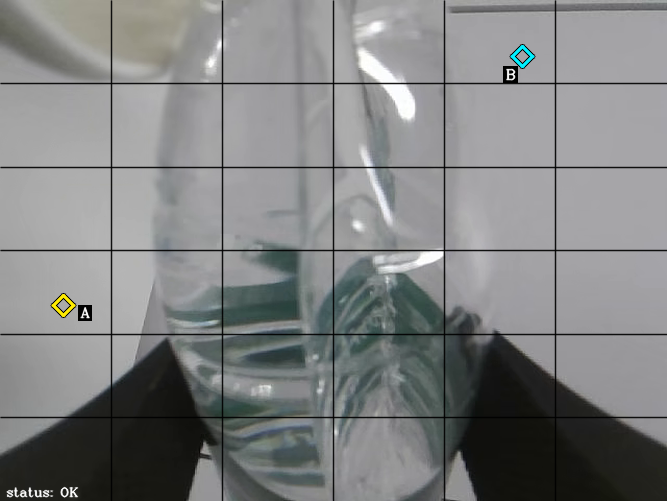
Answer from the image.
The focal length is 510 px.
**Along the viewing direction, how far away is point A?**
~0.351 metres

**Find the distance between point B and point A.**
~0.376 metres

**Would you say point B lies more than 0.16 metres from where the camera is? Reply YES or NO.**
YES

